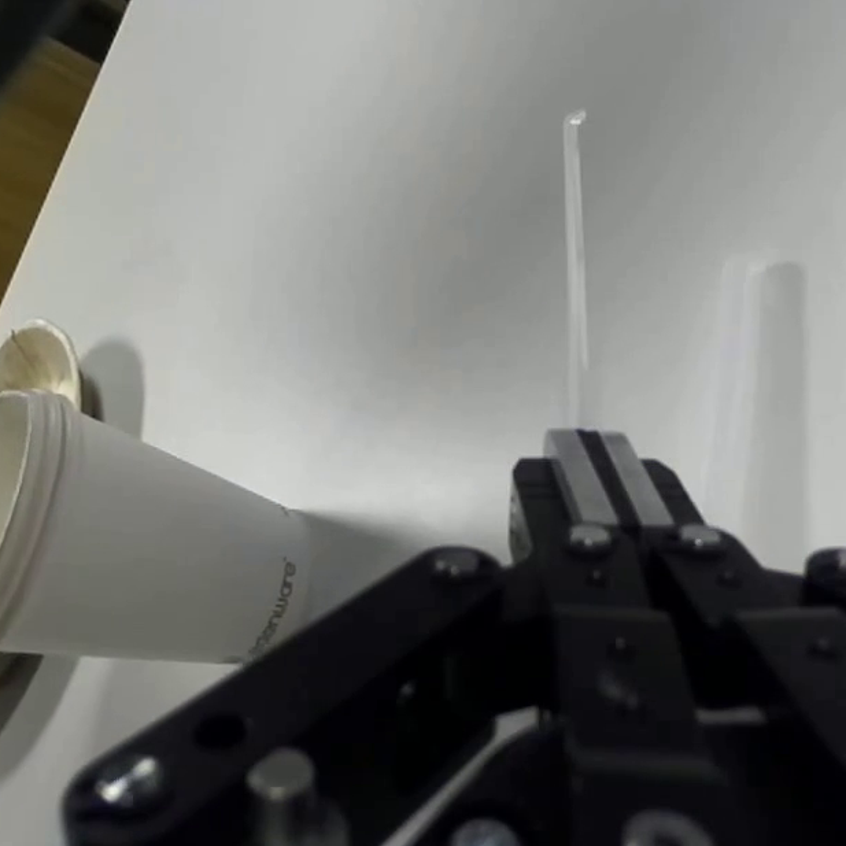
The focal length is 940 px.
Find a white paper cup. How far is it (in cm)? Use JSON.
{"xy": [104, 554], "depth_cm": 25.3}
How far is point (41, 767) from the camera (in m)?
0.416
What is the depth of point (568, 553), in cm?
12.3
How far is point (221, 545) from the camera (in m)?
0.282
